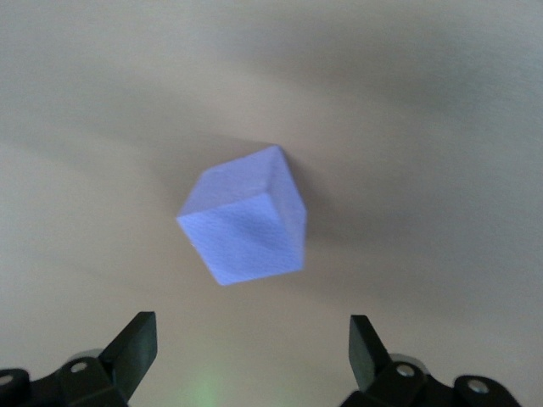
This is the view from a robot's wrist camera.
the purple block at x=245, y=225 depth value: 8 inches
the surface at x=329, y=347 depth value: 14 inches
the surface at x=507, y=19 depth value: 7 inches
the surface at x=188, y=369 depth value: 16 inches
